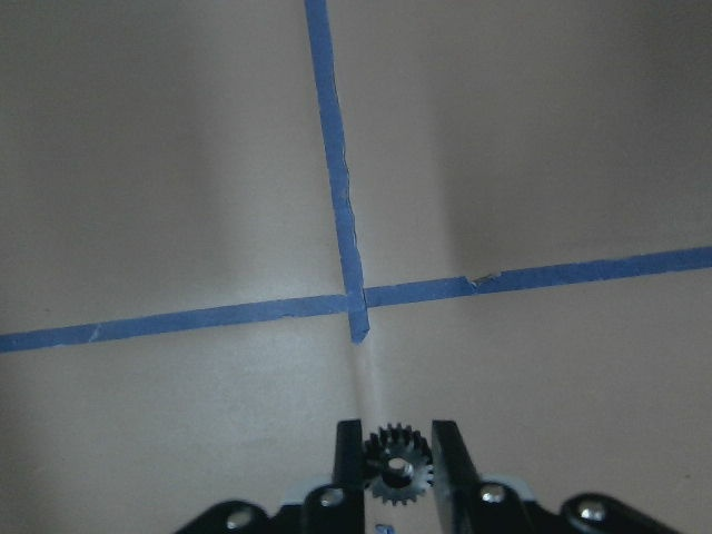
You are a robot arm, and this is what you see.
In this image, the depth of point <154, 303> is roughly 26.4 centimeters.
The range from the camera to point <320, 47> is 23.7 centimeters.
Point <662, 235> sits 23.7 centimeters from the camera.
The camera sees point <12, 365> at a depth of 27.6 centimeters.
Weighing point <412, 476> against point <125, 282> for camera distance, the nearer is point <412, 476>.
